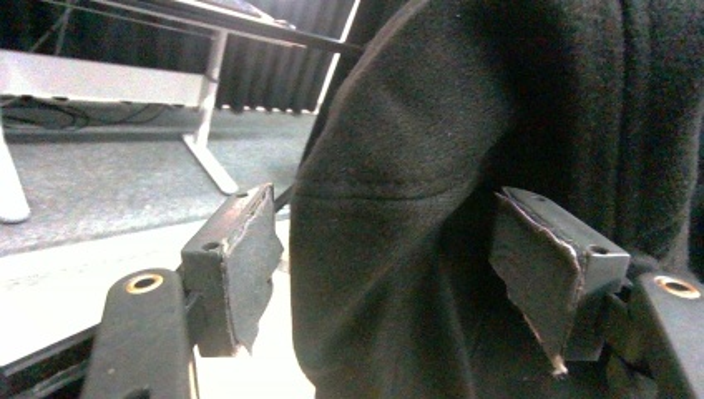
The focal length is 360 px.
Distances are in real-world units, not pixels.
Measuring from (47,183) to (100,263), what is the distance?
0.430 m

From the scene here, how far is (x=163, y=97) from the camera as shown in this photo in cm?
156.8

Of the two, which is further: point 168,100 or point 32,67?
point 168,100

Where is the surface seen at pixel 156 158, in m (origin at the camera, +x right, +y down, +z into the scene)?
(-0.897, -0.189, 1.648)

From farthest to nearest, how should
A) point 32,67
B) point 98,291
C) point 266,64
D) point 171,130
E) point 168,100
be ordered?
point 266,64 > point 171,130 > point 168,100 > point 32,67 > point 98,291

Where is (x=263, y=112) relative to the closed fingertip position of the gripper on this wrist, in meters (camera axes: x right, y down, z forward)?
(-0.638, -0.626, 2.428)

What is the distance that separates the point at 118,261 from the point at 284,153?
1183 millimetres

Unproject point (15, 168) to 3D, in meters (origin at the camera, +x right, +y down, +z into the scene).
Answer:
(-1.204, -0.112, 1.281)

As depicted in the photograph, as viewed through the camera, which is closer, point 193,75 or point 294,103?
point 193,75

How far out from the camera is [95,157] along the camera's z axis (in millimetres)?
1502

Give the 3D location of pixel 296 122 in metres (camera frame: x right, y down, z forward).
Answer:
(-0.410, -0.571, 2.652)

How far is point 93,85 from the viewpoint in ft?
4.537

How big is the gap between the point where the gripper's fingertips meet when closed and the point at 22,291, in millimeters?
1271

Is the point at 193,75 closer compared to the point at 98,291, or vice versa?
the point at 98,291

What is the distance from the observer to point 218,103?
7.381 ft

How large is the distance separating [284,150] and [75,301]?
54.85 inches

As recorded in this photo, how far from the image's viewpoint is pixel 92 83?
137.8cm

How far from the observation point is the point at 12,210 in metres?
1.101

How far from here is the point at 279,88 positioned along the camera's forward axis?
8.102 ft

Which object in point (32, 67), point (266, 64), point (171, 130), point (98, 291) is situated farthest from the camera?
point (266, 64)

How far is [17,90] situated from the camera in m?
1.253

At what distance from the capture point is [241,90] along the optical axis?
2299mm

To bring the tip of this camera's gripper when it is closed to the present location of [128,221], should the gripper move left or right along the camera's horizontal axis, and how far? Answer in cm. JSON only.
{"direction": "left", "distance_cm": 81.2}

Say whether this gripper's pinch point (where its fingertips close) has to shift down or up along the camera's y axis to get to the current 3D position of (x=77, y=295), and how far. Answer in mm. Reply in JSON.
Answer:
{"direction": "down", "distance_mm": 265}

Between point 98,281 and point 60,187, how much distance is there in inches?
18.64

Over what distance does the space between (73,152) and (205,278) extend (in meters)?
1.808

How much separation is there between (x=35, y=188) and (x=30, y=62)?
1.419ft
